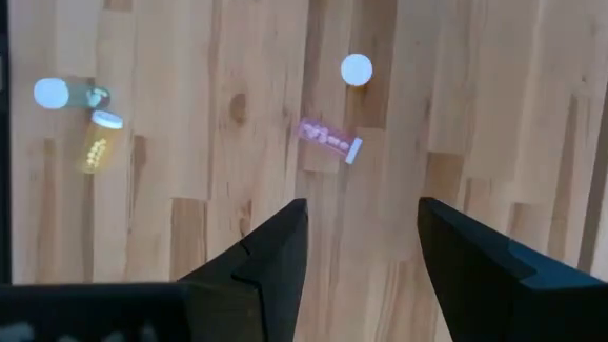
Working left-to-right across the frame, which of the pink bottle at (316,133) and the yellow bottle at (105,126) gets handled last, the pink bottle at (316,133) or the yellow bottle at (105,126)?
The pink bottle
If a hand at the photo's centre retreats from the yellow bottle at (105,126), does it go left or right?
Right
